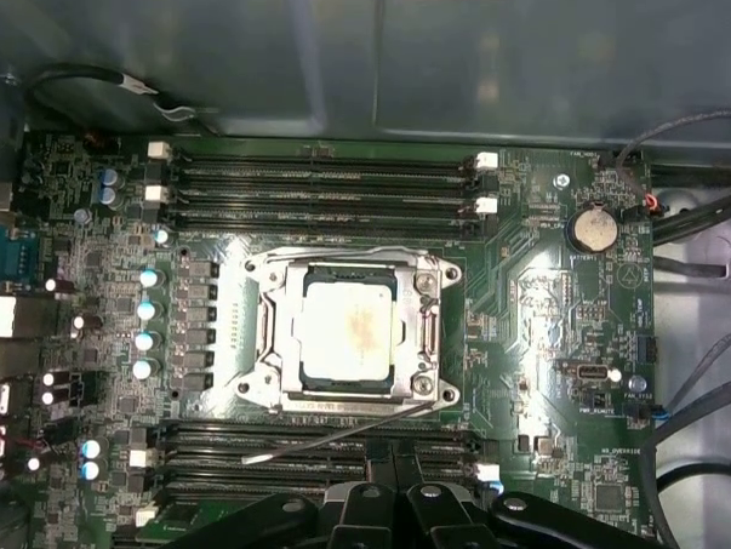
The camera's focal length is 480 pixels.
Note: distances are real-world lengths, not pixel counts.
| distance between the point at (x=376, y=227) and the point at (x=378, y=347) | 2 in |
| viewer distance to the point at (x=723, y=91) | 7 in |
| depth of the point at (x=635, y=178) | 9 in |
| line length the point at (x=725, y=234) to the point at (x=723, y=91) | 4 in |
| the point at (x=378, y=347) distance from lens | 8 in |
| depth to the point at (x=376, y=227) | 9 in |
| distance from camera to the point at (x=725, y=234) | 10 in |
